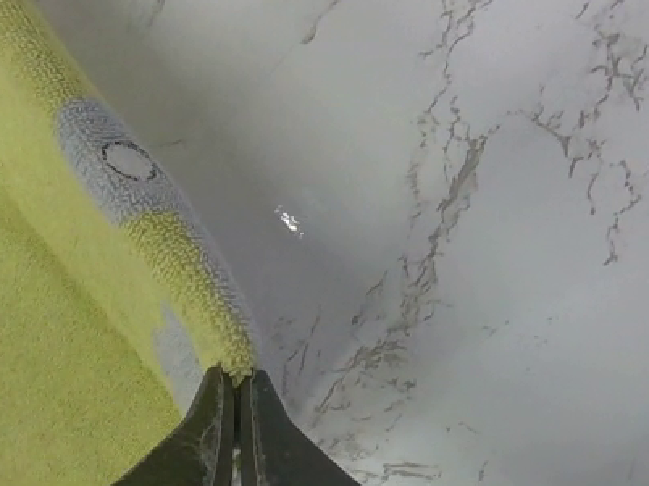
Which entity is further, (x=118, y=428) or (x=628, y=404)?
(x=118, y=428)

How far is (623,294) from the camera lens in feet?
0.664

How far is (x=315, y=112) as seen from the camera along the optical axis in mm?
233

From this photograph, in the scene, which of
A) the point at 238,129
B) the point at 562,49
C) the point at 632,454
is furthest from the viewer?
the point at 238,129

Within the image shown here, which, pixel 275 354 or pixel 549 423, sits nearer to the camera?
pixel 549 423

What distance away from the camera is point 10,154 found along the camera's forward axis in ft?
0.738

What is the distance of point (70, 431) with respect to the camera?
23.2 cm

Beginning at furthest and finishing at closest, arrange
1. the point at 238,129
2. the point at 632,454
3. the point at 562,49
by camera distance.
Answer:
the point at 238,129 → the point at 562,49 → the point at 632,454

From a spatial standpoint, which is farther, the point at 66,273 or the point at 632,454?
the point at 66,273

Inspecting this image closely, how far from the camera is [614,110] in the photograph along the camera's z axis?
0.211m

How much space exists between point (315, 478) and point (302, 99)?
173 mm

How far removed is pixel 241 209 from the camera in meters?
0.235

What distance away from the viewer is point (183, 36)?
251mm

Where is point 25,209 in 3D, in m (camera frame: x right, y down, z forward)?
(-0.121, -0.014, 0.244)

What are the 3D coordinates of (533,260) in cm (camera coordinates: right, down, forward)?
(6.6, 0.6, 20.9)

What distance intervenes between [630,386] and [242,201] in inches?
5.54

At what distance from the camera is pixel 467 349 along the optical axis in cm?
21.0

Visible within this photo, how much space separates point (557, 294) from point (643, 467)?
0.186 ft

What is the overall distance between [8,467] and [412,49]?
0.732 ft

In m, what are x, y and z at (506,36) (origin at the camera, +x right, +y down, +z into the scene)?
(0.059, -0.067, 0.221)

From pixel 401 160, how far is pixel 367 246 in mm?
31

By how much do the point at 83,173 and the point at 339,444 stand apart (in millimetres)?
124

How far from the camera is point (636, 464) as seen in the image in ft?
0.638
